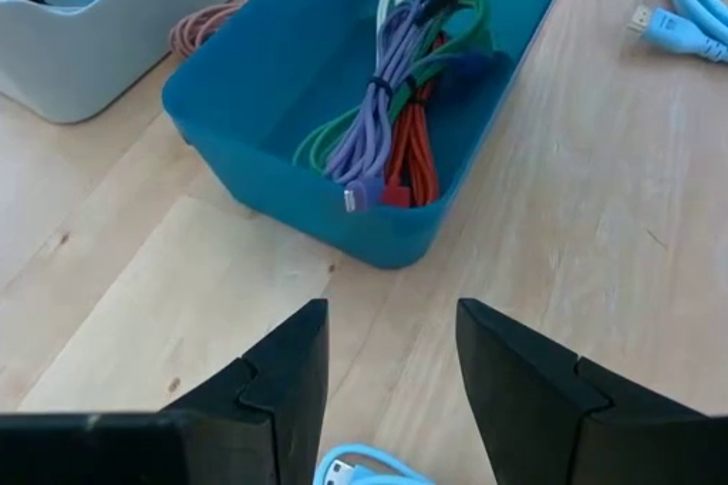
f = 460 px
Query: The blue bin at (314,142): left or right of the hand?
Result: That's left.
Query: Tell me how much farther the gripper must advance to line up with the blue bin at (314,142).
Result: The blue bin at (314,142) is 14.7 centimetres ahead.
